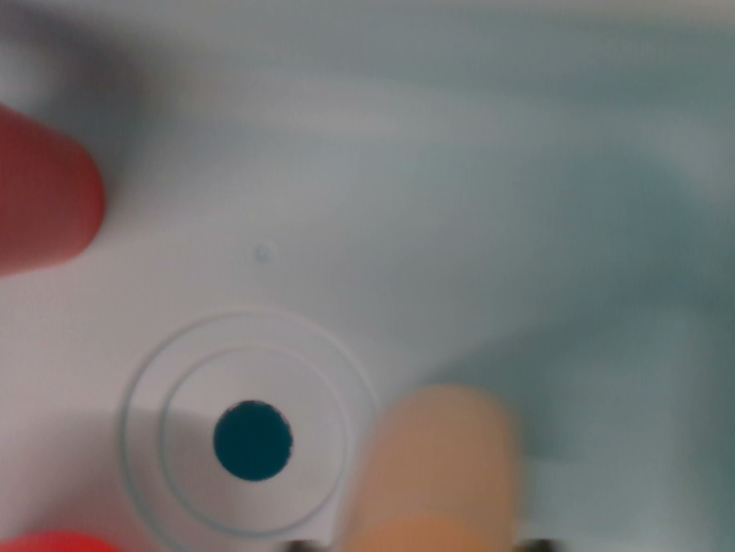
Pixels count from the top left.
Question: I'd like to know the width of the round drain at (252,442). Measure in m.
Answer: It's about 0.059 m across.

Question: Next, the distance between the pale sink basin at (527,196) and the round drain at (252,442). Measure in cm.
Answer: Straight line: 8.1 cm.

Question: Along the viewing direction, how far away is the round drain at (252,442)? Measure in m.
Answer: That's 0.186 m.

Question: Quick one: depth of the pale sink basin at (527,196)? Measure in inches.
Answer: Roughly 7.0 in from the viewpoint.

